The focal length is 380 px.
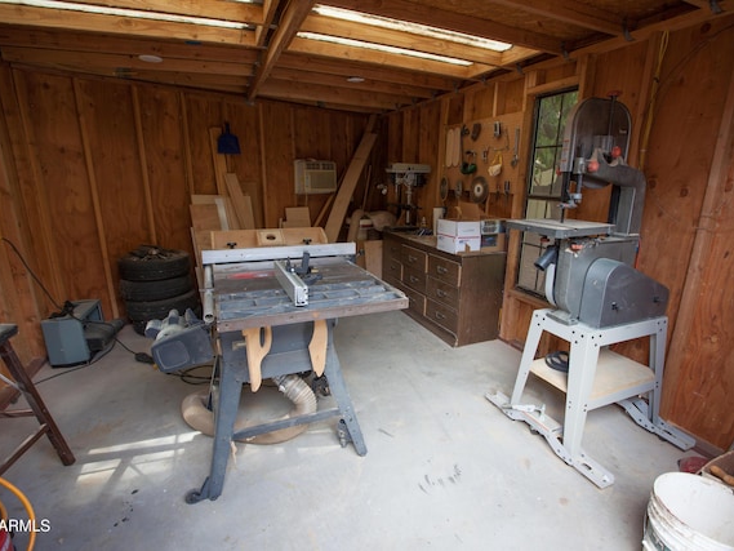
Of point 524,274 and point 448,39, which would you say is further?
point 524,274

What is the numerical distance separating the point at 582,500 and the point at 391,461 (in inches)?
35.1

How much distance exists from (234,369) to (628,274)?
6.32 ft

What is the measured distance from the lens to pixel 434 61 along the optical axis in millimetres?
2980

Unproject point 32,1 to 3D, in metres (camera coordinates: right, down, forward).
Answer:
(-1.81, -1.48, 2.06)

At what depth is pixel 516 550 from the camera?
1480 millimetres

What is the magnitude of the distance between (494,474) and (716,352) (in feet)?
4.38

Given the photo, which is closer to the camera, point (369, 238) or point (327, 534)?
point (327, 534)

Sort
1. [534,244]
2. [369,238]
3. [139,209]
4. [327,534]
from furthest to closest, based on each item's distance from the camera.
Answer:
[369,238] > [139,209] > [534,244] > [327,534]

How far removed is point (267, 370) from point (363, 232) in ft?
10.0

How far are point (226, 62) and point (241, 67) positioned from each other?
167 millimetres

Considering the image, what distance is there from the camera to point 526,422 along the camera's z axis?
219cm

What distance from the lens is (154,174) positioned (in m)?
3.84

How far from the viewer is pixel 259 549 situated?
1487 mm

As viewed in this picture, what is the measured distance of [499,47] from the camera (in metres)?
2.70

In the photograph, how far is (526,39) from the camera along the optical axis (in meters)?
2.32

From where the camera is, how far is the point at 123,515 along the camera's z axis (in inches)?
64.1

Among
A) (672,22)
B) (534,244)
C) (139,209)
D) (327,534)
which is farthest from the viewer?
(139,209)

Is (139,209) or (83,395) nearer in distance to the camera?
(83,395)

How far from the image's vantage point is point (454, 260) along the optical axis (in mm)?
3091

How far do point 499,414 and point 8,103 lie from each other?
427 centimetres

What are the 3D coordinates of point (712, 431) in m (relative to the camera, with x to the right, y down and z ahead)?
(1.85, 0.83, 1.99)

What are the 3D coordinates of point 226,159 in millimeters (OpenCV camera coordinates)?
(-1565, -1293, 4198)
